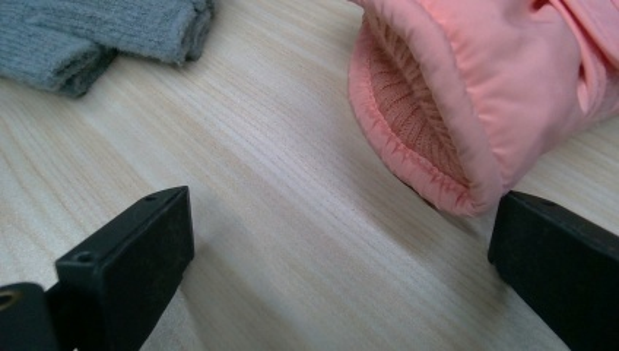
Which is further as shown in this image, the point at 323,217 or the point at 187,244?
the point at 323,217

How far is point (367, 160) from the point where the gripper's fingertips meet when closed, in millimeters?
17

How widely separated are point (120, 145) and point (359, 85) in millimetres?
93

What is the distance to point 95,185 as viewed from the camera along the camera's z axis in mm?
110

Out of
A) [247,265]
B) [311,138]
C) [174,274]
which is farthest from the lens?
[311,138]

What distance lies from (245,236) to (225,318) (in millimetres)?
24

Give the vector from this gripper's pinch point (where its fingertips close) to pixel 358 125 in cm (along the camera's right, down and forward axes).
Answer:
(1.0, -2.6, 0.8)

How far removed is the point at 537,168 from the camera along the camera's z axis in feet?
0.379

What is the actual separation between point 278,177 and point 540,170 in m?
0.096

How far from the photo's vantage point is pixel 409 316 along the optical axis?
91 millimetres

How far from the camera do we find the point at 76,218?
10.5cm

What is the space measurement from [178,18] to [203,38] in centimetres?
1.3

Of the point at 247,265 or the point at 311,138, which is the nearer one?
the point at 247,265

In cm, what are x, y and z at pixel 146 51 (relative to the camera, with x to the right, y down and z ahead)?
(-6.6, -5.0, 12.9)

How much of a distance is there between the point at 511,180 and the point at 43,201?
0.143m

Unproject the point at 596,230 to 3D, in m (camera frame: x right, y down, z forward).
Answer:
(0.058, 0.011, 0.063)

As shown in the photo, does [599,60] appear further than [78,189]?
No

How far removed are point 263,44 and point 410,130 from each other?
77 mm

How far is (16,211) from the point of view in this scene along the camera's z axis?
0.349 ft

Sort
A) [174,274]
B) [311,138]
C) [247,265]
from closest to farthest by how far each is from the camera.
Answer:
[174,274]
[247,265]
[311,138]

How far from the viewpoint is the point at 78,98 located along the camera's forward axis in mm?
128

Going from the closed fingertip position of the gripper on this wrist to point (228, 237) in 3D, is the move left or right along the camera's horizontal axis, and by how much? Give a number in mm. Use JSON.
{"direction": "left", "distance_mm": 35}

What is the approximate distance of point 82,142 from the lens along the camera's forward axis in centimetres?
11.8

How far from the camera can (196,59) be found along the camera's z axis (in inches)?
5.39

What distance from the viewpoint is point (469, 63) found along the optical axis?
7.4 centimetres

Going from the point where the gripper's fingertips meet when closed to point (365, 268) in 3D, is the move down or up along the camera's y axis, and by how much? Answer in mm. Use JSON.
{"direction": "down", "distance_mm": 22}

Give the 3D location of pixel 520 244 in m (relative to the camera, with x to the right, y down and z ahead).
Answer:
(0.050, 0.017, 0.075)
